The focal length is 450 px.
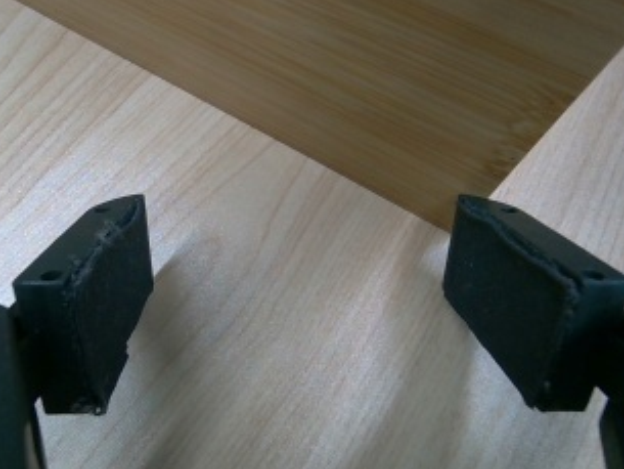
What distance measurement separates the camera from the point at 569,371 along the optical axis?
6.8cm

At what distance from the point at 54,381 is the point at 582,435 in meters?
0.100

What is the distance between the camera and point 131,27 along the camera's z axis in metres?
0.115

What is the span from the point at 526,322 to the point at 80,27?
0.457ft

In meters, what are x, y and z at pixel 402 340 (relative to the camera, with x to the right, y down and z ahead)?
(0.020, 0.024, 0.100)

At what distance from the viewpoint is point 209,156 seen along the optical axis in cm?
11.6

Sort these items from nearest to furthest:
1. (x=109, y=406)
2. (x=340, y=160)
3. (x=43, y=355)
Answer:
1. (x=43, y=355)
2. (x=109, y=406)
3. (x=340, y=160)

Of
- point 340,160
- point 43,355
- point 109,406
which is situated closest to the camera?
point 43,355

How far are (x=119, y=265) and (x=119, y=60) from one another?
0.082 metres

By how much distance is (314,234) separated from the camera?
4.30 inches

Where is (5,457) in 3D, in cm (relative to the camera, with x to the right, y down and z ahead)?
(-2.9, 2.1, 3.9)

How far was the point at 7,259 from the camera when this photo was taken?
0.098 meters

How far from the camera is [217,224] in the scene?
0.108 metres

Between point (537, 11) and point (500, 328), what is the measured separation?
0.163ft

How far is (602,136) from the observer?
0.133 m

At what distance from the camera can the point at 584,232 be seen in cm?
11.8

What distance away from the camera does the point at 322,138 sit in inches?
4.30

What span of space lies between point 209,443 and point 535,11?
0.092m

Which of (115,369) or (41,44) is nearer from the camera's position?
(115,369)

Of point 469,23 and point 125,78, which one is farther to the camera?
point 125,78

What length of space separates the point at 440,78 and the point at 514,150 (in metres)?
0.019

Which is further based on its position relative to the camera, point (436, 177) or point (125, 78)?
point (125, 78)

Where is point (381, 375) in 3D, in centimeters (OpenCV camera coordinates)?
(1.5, 3.0, 9.6)
